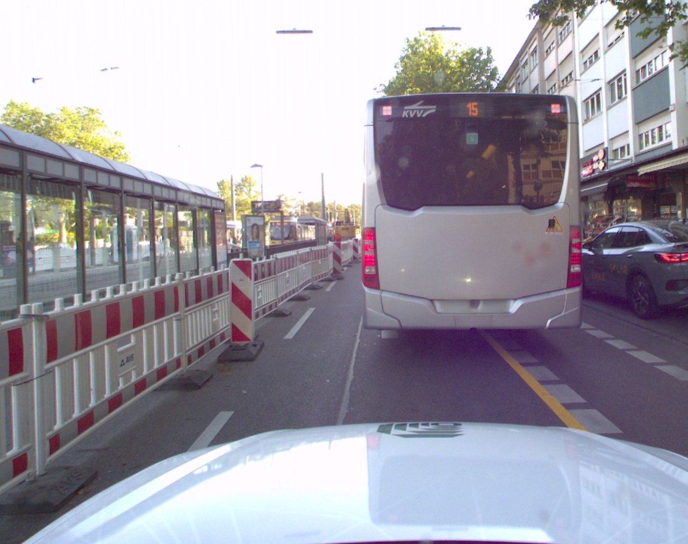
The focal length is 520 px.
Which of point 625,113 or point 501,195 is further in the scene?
point 625,113

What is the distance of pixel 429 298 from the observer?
581cm

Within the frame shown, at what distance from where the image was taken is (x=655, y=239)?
25.2ft

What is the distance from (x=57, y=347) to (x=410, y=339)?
3303 millimetres

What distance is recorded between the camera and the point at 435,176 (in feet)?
18.6

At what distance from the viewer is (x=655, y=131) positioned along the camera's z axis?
751 inches

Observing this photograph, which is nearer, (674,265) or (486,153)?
(486,153)

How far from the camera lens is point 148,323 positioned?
16.0ft

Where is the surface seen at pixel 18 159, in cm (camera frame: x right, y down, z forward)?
(-411, -146, 720)

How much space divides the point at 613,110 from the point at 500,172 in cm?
2177

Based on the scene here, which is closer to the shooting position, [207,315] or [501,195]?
[501,195]

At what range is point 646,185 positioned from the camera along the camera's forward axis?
18.2m

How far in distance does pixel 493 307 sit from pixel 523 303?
341 mm

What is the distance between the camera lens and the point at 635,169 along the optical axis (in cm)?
1670

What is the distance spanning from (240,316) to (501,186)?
3615 mm

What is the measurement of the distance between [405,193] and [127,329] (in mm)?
3004

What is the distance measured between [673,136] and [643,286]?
1269 centimetres

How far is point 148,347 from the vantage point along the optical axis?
16.0 ft

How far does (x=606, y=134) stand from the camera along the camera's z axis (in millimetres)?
23864

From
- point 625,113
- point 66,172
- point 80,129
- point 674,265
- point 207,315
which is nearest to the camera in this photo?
point 207,315

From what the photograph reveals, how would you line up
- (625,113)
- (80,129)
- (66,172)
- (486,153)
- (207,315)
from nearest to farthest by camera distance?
(486,153), (207,315), (66,172), (625,113), (80,129)

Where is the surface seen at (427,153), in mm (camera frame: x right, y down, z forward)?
(952, -1303, 5600)

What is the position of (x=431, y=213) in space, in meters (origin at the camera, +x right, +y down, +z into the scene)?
(1.01, -0.65, 5.71)
